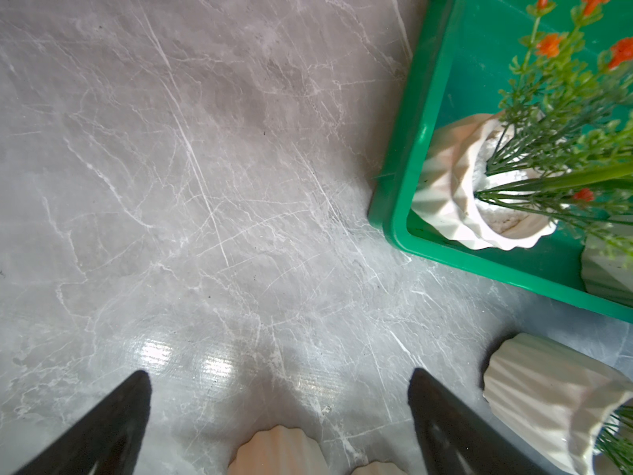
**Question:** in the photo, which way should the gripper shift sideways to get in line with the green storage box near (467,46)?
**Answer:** right

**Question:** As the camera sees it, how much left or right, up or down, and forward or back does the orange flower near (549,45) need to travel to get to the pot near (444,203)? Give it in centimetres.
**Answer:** left by 0.7, down by 5.7 and forward by 6.4

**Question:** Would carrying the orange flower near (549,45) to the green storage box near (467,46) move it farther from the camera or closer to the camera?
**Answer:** farther

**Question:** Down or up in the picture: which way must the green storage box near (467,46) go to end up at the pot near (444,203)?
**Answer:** down

